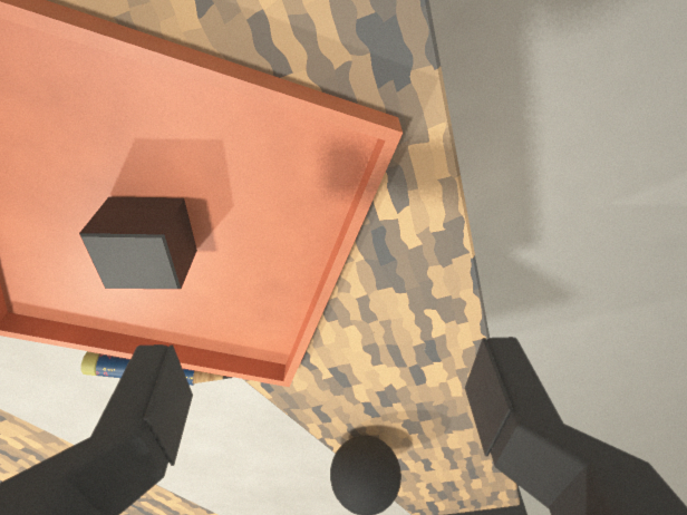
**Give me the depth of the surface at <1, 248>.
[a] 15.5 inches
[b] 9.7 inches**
[b] 9.7 inches

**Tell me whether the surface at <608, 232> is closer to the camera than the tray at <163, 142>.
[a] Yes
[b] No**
[b] No

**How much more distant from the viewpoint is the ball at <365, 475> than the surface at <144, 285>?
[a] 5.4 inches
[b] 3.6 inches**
[a] 5.4 inches

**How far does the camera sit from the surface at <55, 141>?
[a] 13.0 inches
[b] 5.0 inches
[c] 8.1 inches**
[c] 8.1 inches

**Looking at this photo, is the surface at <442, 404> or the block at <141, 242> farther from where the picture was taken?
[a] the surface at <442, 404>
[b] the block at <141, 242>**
[a] the surface at <442, 404>

